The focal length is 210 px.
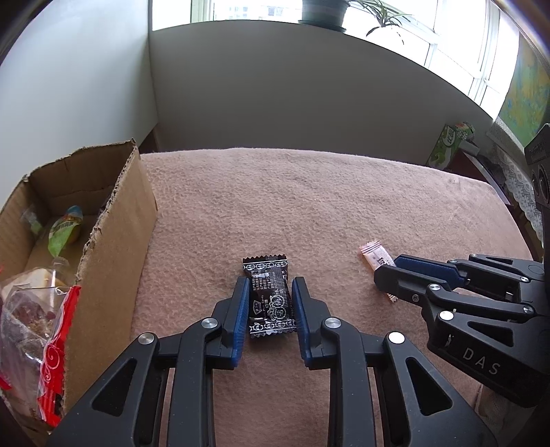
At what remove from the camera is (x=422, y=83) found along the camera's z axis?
0.474m

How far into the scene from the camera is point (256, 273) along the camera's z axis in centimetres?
12.4

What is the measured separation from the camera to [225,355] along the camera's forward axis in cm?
6.5

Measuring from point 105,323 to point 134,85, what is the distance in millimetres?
566

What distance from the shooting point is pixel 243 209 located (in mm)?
163

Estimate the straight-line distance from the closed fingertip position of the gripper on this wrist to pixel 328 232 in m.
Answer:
0.060

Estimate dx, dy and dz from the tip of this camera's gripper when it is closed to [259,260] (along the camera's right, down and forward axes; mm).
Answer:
(-7, -15, 1)

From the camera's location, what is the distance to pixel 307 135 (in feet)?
2.173

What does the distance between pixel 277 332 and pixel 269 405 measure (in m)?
0.043

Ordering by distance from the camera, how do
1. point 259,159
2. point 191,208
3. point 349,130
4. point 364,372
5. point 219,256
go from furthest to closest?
point 349,130, point 259,159, point 191,208, point 219,256, point 364,372

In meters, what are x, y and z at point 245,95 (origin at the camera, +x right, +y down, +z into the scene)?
(-0.076, -0.392, 0.535)

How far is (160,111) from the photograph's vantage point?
1.735 feet

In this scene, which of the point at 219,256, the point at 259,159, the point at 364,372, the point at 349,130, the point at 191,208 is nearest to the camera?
the point at 364,372

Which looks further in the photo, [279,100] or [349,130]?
[349,130]

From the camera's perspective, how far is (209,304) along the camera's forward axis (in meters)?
0.115

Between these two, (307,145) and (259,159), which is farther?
(307,145)

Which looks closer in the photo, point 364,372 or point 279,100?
point 364,372

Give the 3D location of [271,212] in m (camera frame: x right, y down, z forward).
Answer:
(0.000, -0.012, 0.164)

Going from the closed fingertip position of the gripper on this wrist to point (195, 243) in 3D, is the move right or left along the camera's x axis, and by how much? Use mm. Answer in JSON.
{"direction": "left", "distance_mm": 52}

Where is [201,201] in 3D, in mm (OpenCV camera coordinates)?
(-57, -22, 165)

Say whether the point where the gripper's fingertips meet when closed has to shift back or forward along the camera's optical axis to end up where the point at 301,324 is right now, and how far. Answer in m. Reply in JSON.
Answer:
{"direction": "back", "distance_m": 0.048}

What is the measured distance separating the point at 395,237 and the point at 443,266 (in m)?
0.059

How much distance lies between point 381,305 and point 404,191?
147 mm

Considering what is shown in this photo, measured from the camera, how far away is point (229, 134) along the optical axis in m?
0.634

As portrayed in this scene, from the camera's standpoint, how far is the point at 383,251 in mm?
147

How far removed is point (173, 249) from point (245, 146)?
61.1cm

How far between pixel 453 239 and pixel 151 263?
285 mm
